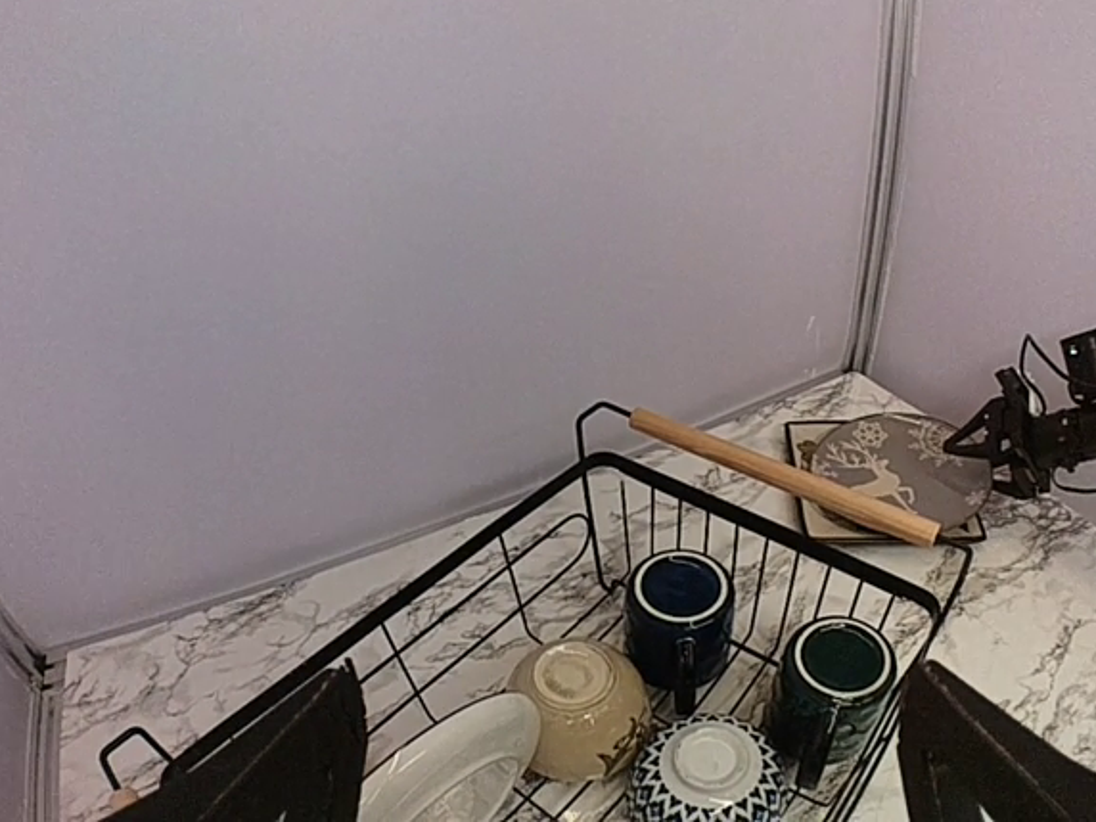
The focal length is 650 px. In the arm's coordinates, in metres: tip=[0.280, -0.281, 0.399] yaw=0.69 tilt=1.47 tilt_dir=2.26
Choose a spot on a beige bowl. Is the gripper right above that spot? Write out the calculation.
Beige bowl: at (587, 692)
Going straight down, the gripper lands: below the picture
Gap right in the picture ~ -0.028 m
Gap up in the picture ~ 0.189 m
Picture right, in the arm's axes = (cos(yaw), sin(yaw)) = (cos(0.69), sin(0.69)) = (0.771, 0.637)
Picture up, in the arm's axes = (-sin(yaw), cos(yaw)) = (-0.637, 0.771)
Move = gap right * picture right + gap up * picture up = -0.028 * (0.771, 0.637) + 0.189 * (-0.637, 0.771) = (-0.142, 0.128) m
Goal = tip + move = (0.280, -0.281) + (-0.142, 0.128) = (0.138, -0.153) m
Distance to move = sqrt((-0.142)**2 + 0.128**2) = 0.191 m
Lined up (within 0.02 m)? 0.191 >= 0.02, so no
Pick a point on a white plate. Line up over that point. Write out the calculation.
White plate: at (455, 773)
Going straight down, the gripper lands: below the picture
Gap right in the picture ~ -0.090 m
Gap up in the picture ~ 0.086 m
Picture right, in the arm's axes = (cos(yaw), sin(yaw)) = (cos(0.69), sin(0.69)) = (0.771, 0.637)
Picture up, in the arm's axes = (-sin(yaw), cos(yaw)) = (-0.637, 0.771)
Move = gap right * picture right + gap up * picture up = -0.090 * (0.771, 0.637) + 0.086 * (-0.637, 0.771) = (-0.124, 0.009) m
Goal = tip + move = (0.280, -0.281) + (-0.124, 0.009) = (0.156, -0.272) m
Distance to move = sqrt((-0.124)**2 + 0.009**2) = 0.124 m
Lined up before moving (within 0.02 m)? 0.124 >= 0.02, so no
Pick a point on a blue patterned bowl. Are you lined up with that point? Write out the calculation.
Blue patterned bowl: at (707, 769)
Going straight down, the gripper lands: below the picture
Gap right in the picture ~ 0.052 m
Gap up in the picture ~ 0.132 m
Picture right, in the arm's axes = (cos(yaw), sin(yaw)) = (cos(0.69), sin(0.69)) = (0.771, 0.637)
Picture up, in the arm's axes = (-sin(yaw), cos(yaw)) = (-0.637, 0.771)
Move = gap right * picture right + gap up * picture up = 0.052 * (0.771, 0.637) + 0.132 * (-0.637, 0.771) = (-0.044, 0.135) m
Goal = tip + move = (0.280, -0.281) + (-0.044, 0.135) = (0.236, -0.146) m
Distance to move = sqrt((-0.044)**2 + 0.135**2) = 0.142 m
Lined up (within 0.02 m)? 0.142 >= 0.02, so no
